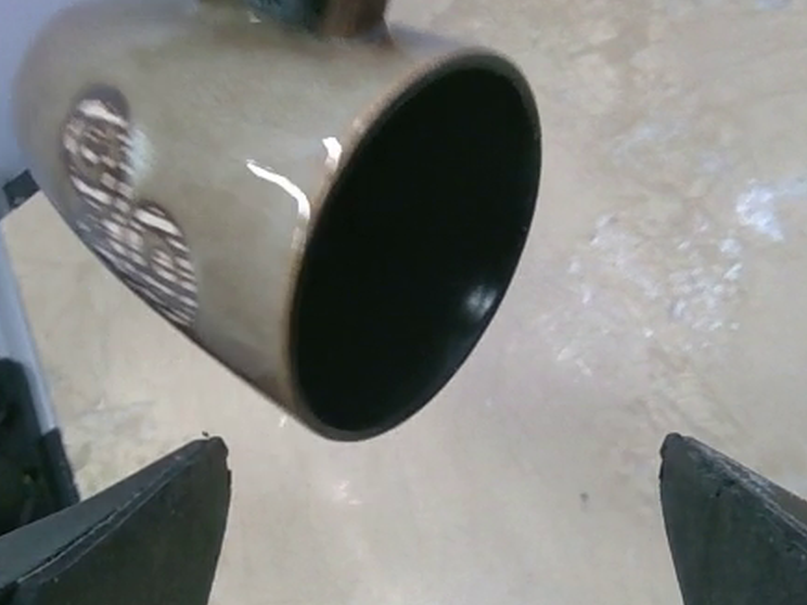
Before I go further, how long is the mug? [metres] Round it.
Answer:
~0.09 metres
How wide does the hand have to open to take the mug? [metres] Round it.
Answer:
~0.06 metres
